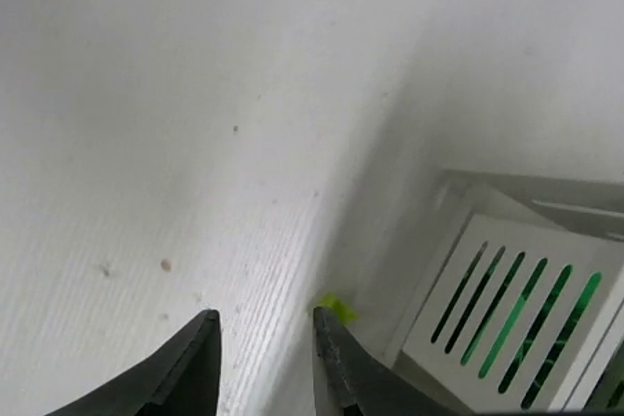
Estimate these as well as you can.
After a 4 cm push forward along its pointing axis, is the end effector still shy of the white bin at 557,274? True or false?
false
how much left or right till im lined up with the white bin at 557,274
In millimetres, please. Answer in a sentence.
In the left-right direction, the white bin at 557,274 is displaced from the claw by 95 mm right.
